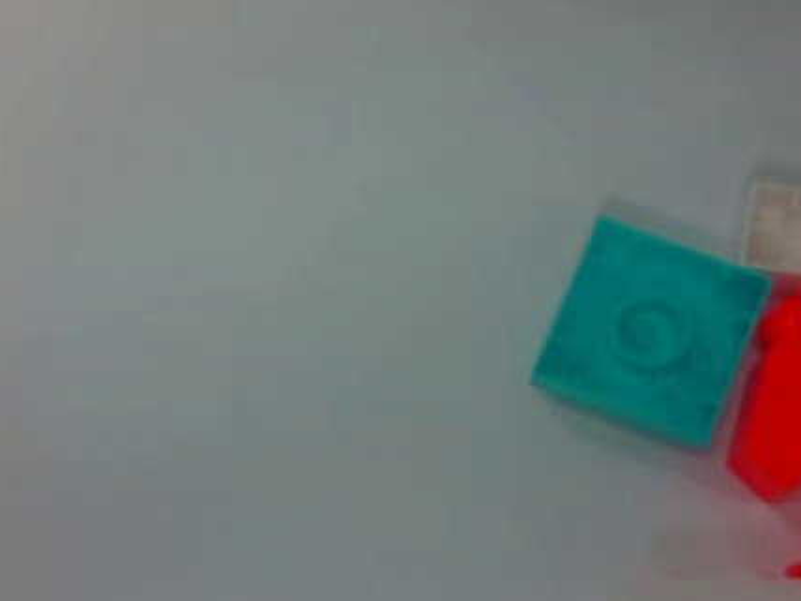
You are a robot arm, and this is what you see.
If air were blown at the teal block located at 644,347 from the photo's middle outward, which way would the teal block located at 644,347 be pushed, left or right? Right.
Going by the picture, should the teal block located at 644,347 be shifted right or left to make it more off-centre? Right.
